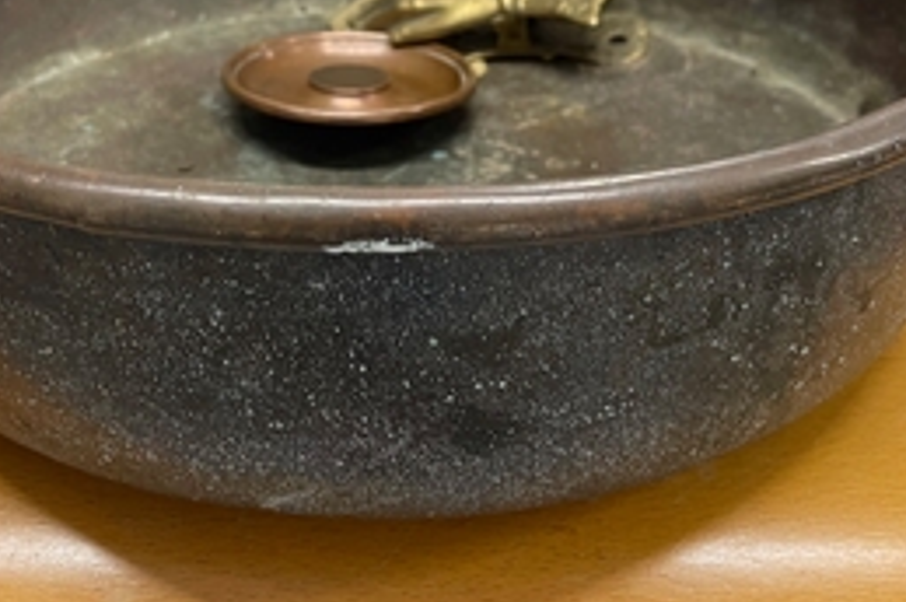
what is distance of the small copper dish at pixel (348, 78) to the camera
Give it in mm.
728

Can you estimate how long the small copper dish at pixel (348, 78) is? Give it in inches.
3.2

